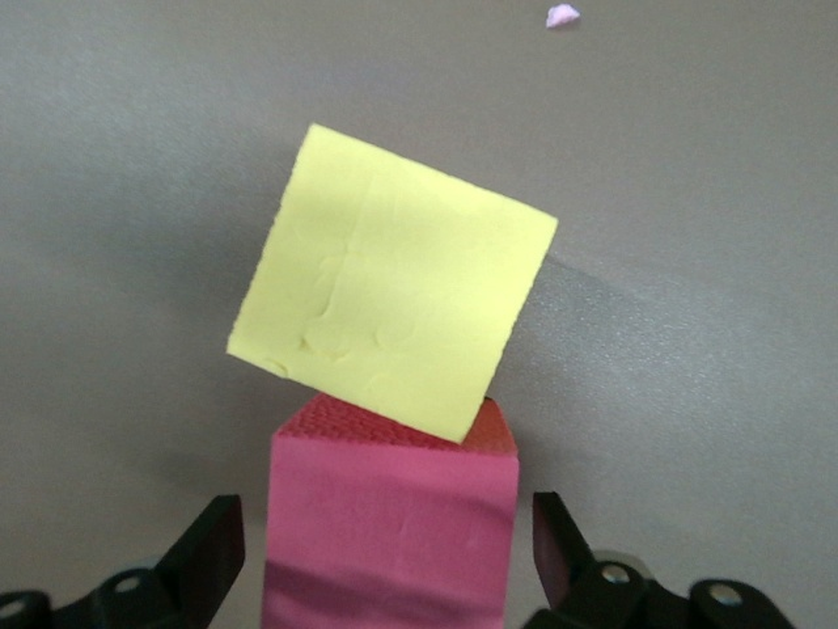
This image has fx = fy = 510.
Query: How far apart are the jaw tips and the yellow cube located at (394, 302)? Give it in inches. Round it.
Result: 3 inches.
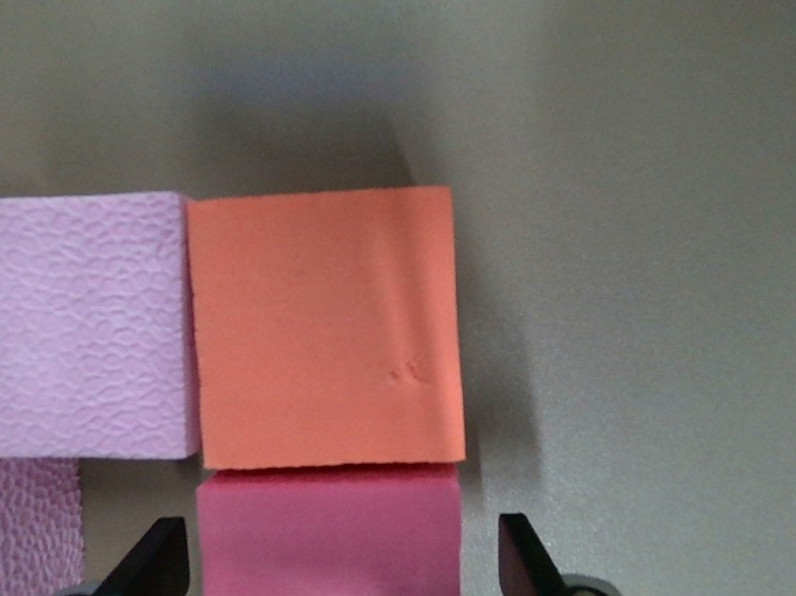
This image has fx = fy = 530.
Query: How far apart are the jaw tips and the dark pink block located at (328, 559)?
A: 1 inch B: 2 inches
Result: B
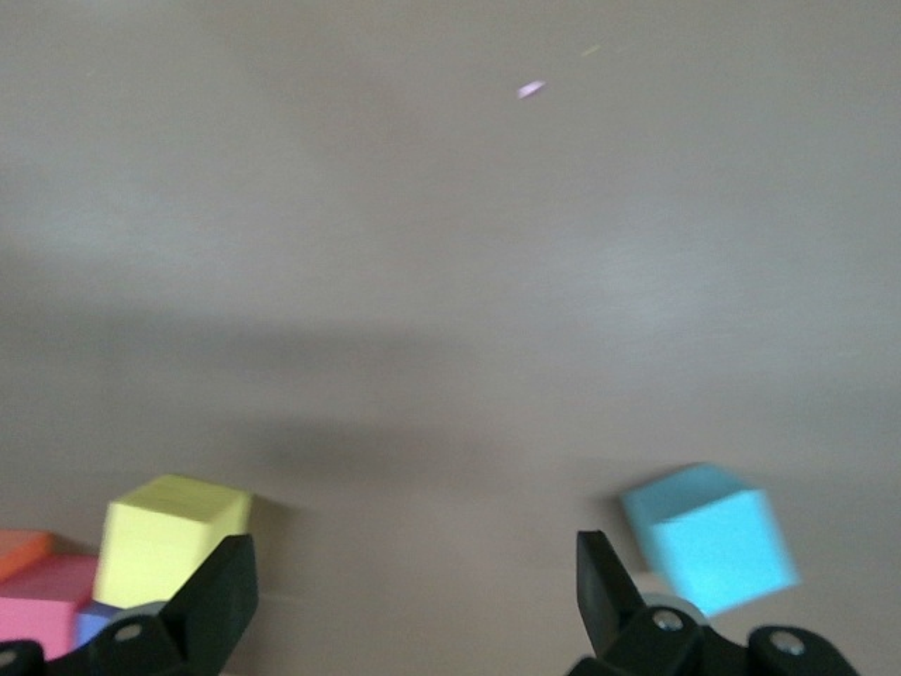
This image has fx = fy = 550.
Query: How far apart are the jaw tips and the light blue block located at (711, 541)?
A: 19 inches B: 8 inches C: 13 inches
Result: B
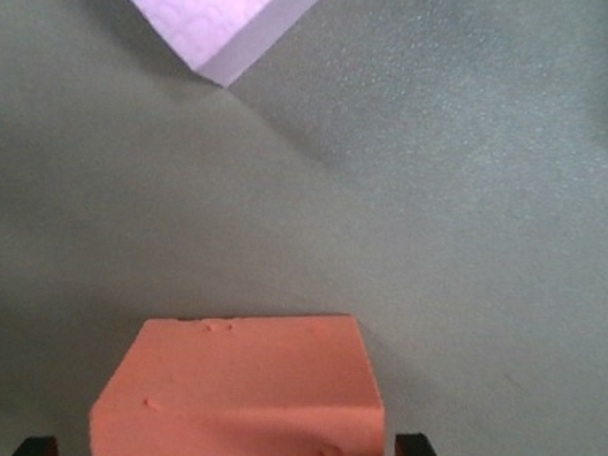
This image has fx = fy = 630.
Query: How far apart are the jaw tips and the orange foam cube located at (233, 427)?
A: 2 inches B: 8 inches C: 4 inches
Result: A
